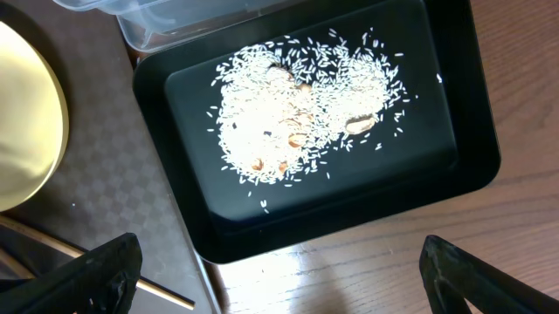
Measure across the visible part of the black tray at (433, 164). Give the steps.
True span ≈ 27.4 cm
Edges: (163, 163), (481, 69)
Span in the image = sqrt((481 - 163)^2 + (163 - 69)^2) = 332 px
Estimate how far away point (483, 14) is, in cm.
25.3
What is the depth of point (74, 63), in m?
0.260
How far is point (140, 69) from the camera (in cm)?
22.5
